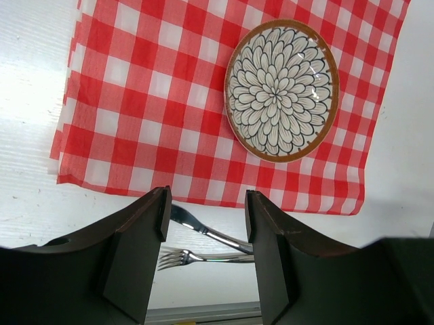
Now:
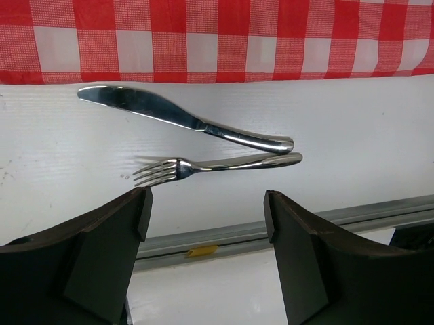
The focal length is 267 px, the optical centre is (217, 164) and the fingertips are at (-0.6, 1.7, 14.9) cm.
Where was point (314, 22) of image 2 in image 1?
[275, 181]
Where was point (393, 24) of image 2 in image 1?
[316, 186]
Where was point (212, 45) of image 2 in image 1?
[221, 187]
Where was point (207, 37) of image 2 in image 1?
[220, 182]
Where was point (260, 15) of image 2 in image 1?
[248, 174]
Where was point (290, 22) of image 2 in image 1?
[263, 180]
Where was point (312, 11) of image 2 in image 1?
[275, 175]
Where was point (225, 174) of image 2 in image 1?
[213, 265]
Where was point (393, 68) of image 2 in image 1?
[316, 209]
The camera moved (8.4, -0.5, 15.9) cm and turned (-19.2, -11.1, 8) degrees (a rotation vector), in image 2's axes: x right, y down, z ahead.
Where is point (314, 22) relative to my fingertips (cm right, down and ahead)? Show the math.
Same point in image 1: (275, 181)
Lens distortion: small
Without the rotation = (275, 181) rotated by (19.2, 11.1, -8) degrees = (332, 74)
Disparity in y = 74 - 22 = 52 px
Pixels from centre = 74 - 164 = -90 px
Depth = (focal length * move down - pixels from centre * move ahead) / disparity = (267 * (-0.5) - (-90) * 15.9) / 52 = (-133.5 - (-1431)) / 52 = 1297.5 / 52 = 25.0 cm
Right of the camera ≈ 9.2 cm
Down from the camera ≈ -13.5 cm
Offset = (right, down, depth) - fingertips = (9.2, -13.5, 25.0) - (-0.6, 1.7, 14.9) = (9.8, -15.2, 10.1) cm
Between the fingers? no
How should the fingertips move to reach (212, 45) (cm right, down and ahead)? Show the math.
Same point in image 1: (221, 187)
Lens distortion: small
Without the rotation = (221, 187) rotated by (19.2, 11.1, -8) degrees = (272, 91)
Disparity in x = 272 - 212 = 60 px
Pixels from centre = 272 - 217 = 55 px
Depth = (focal length * move right - pixels from centre * move ahead) / disparity = (267 * 8.4 - 55 * 15.9) / 60 = (2242.8 - 874.5) / 60 = 1368.3 / 60 = 22.8 cm
Right of the camera = (x - centre x) * depth / focal length = (212 - 217) * 22.8 / 267 = -0.4 cm
Down from the camera = (y - centre y) * depth / focal length = (45 - 164) * 22.8 / 267 = -10.2 cm
Offset = (right, down, depth) - fingertips = (-0.4, -10.2, 22.8) - (-0.6, 1.7, 14.9) = (0.2, -11.9, 7.9) cm
Between the fingers? no
